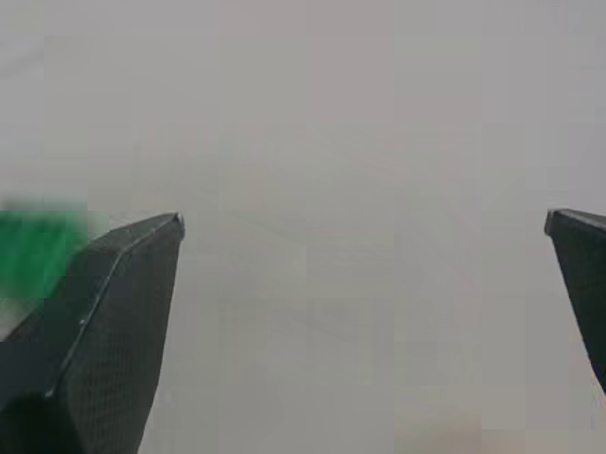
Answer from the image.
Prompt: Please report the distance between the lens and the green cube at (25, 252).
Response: ~16.7 centimeters

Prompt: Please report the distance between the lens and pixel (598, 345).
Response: ~8.5 centimeters

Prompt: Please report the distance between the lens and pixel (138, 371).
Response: ~7.6 centimeters

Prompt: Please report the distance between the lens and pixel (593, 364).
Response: ~8.7 centimeters

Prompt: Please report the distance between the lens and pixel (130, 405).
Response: ~7.3 centimeters

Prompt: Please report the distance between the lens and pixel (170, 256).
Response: ~9.6 centimeters

